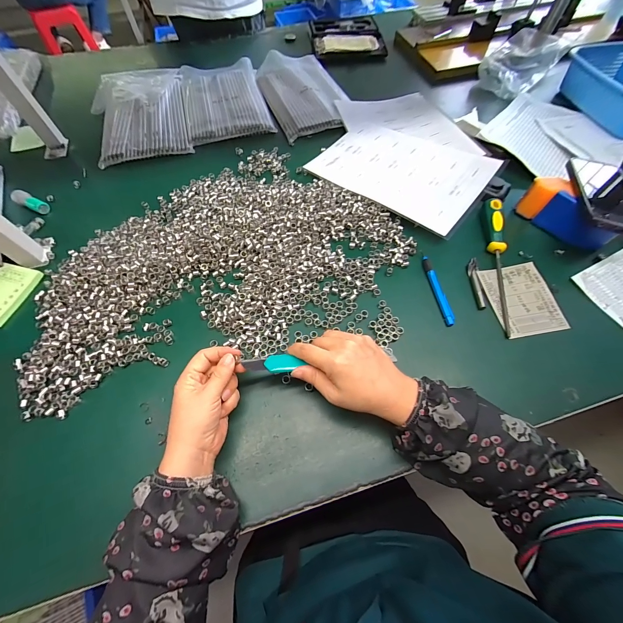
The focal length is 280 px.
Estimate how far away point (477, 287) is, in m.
0.416
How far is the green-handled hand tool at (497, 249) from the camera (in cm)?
42.5
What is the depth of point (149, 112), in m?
0.625
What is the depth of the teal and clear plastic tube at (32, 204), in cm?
50.7
